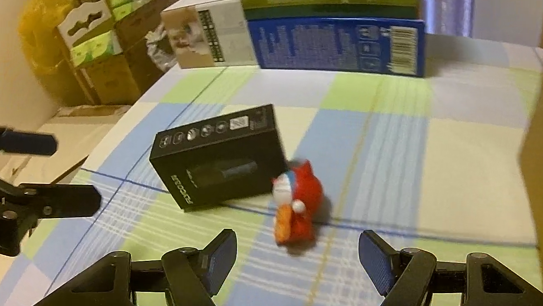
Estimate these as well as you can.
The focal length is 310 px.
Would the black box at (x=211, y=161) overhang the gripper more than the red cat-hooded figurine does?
yes
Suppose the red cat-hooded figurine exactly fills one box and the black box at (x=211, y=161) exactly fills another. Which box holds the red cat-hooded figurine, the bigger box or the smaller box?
the smaller box
